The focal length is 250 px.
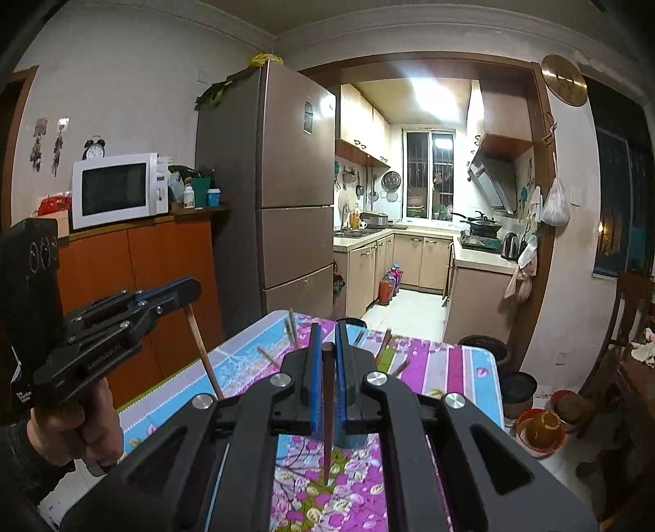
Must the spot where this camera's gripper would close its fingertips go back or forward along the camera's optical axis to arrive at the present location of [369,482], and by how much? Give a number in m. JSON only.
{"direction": "forward", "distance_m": 0.167}

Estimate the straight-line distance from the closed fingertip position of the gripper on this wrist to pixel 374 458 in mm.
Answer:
371

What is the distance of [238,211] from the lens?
105.9cm

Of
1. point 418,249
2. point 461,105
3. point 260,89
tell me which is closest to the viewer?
point 260,89

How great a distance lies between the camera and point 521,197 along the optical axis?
4.997 feet

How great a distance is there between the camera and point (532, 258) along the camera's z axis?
1.10 metres

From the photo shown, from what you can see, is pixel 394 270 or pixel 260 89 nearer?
pixel 260 89

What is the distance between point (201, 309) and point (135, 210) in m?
0.55

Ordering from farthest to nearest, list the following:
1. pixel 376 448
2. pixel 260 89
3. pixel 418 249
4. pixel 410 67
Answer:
pixel 418 249 → pixel 410 67 → pixel 260 89 → pixel 376 448

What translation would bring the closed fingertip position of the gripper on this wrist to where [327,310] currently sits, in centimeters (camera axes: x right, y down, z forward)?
(-0.9, 20.6, 141.0)

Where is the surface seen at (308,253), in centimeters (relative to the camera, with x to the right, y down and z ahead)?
(-10.1, -9.0, 128.5)

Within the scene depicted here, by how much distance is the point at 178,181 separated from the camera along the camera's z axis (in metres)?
0.89

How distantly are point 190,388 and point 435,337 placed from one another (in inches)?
81.24

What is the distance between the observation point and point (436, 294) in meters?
3.08

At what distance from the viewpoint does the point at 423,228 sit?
10.349 feet

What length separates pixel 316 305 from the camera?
55.92 inches

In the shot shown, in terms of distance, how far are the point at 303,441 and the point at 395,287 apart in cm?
274.8

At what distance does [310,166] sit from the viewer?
46.26 inches

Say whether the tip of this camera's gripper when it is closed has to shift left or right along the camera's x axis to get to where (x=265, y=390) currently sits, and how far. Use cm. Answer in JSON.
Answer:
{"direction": "left", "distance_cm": 2.1}

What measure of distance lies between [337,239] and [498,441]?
7.143 feet

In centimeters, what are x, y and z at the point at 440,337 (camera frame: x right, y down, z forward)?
(101.5, 60.1, 206.5)

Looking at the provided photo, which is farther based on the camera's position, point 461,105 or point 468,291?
point 461,105

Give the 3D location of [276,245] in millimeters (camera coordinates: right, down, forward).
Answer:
(-225, -110, 1077)

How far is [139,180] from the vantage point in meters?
0.67

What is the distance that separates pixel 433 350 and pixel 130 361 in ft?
3.63

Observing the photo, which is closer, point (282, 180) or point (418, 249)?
point (282, 180)

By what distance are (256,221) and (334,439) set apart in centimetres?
86.6
